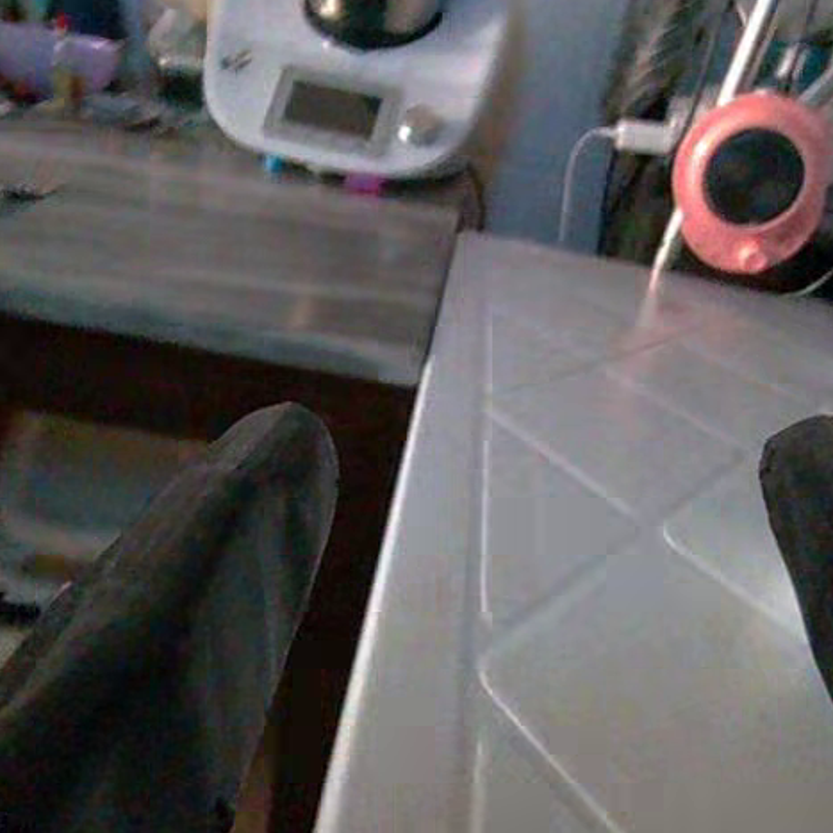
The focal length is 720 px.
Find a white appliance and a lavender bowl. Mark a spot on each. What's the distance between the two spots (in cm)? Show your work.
White appliance: pixel (311, 100), depth ≈ 72.9 cm
Lavender bowl: pixel (6, 54), depth ≈ 76.0 cm
Gap in the image plane ≈ 33.7 cm
Depth gap = 76.0 − 72.9 = 3.1 cm
Straight-line distance = √(gap in the image plane² + depth gap²) = √(33.7² + 3.1²) = 33.8 cm
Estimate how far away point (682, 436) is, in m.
0.356
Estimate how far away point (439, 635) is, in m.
0.203
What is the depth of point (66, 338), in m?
0.384
